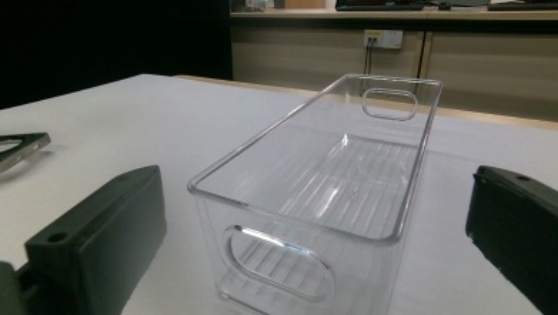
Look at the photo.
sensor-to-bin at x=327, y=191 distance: 10.7 in.
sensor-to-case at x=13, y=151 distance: 12.7 in.
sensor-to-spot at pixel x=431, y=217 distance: 9.2 in.
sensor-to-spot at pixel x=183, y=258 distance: 8.2 in.
